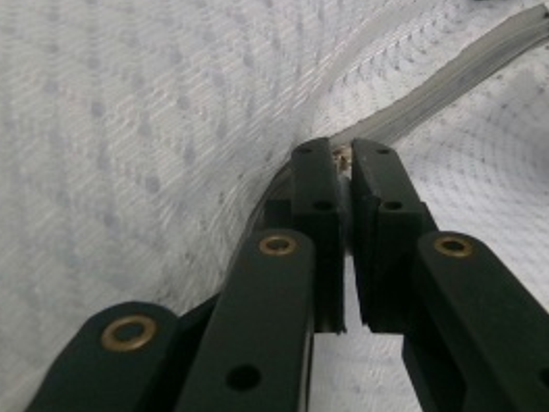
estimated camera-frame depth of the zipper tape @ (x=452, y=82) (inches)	5.7
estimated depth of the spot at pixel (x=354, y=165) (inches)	4.1
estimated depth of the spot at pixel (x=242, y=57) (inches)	4.8
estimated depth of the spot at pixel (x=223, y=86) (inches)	4.7
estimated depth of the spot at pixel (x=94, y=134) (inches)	4.2
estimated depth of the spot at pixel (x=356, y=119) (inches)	5.0
